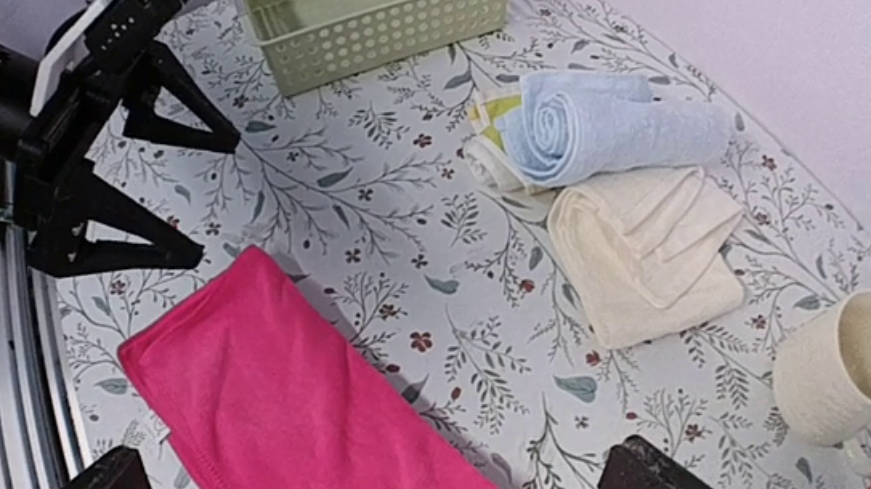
Suppose the right side of the image were blacked out. Would the light blue towel near <571, 132> be hidden? Answer: yes
Counting everything to the gripper's left as seen by the camera, is the cream mug one of the things counted? Answer: no
If you push the cream mug sideways from its left side, as seen from the camera, does it move toward the gripper or away from the gripper? Answer: away from the gripper
